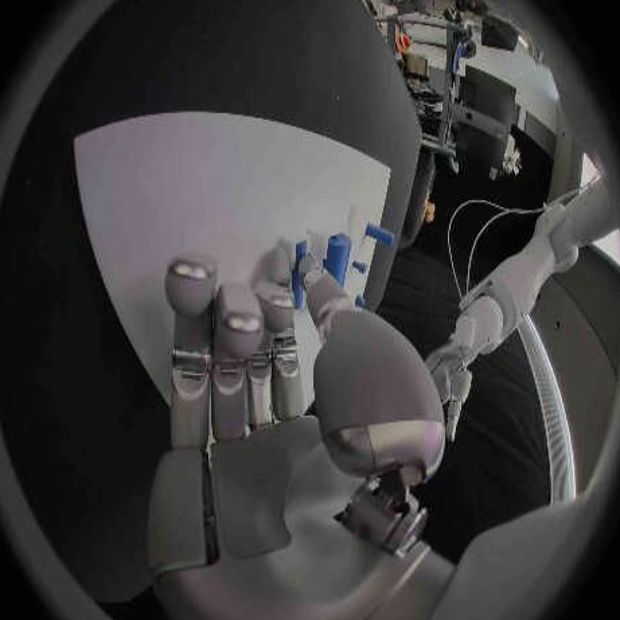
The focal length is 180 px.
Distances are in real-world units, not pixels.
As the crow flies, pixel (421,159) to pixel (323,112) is 55.0in.
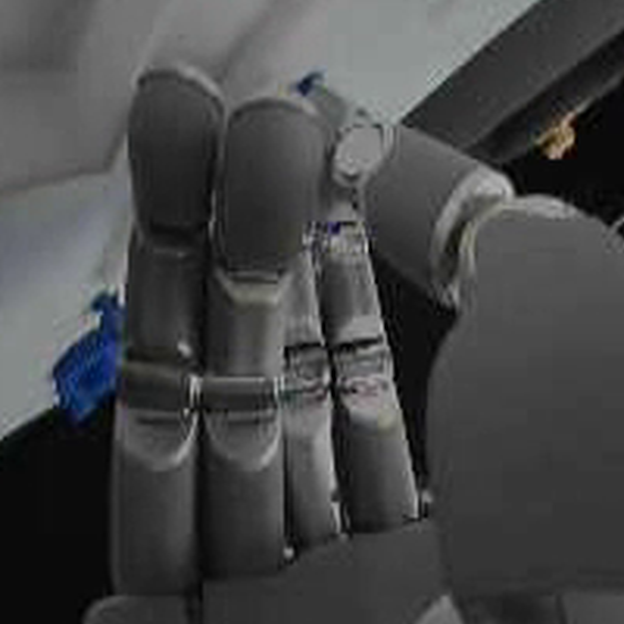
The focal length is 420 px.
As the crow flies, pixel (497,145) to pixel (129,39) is 52.6in.
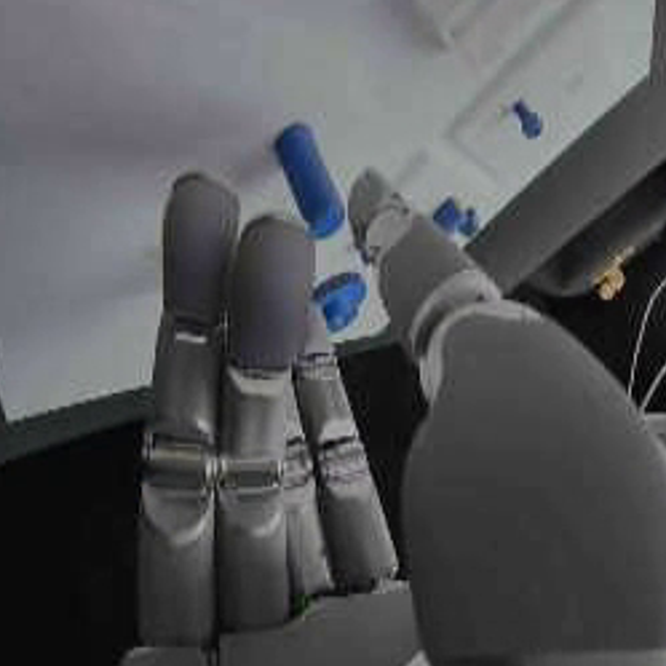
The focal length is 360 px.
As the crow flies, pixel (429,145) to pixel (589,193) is 15.1in.
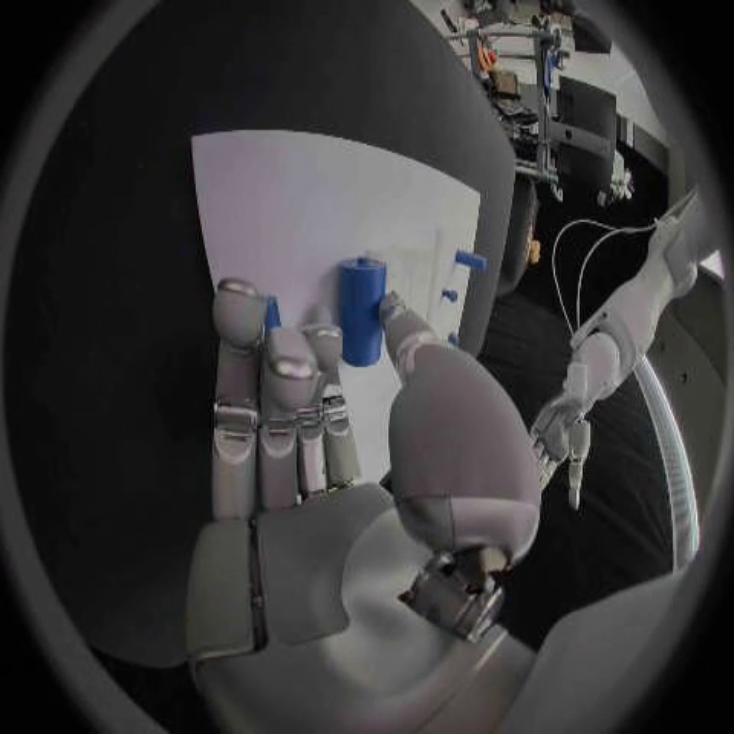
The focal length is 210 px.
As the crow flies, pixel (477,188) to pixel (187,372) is 16.5in.
